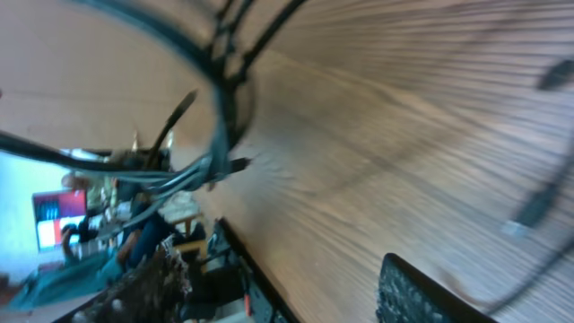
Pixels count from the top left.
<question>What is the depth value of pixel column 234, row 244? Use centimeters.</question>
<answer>Estimated at 58.0 cm.</answer>
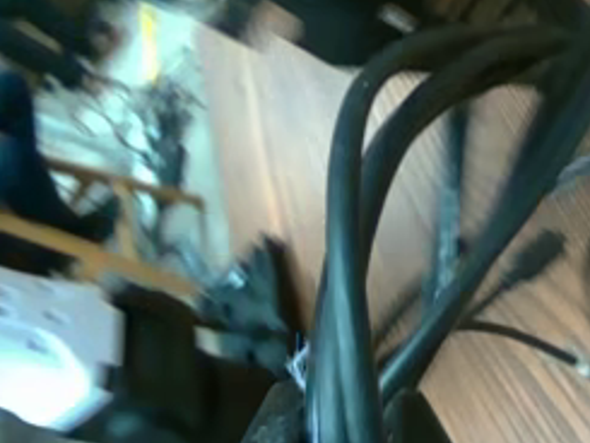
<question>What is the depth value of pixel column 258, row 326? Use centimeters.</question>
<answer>Estimated at 58.2 cm.</answer>
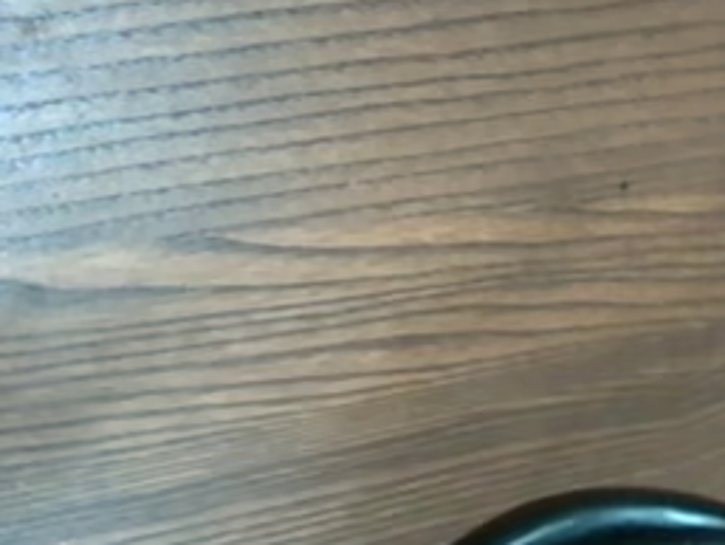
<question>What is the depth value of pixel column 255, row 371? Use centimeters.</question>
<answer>Estimated at 28.4 cm.</answer>
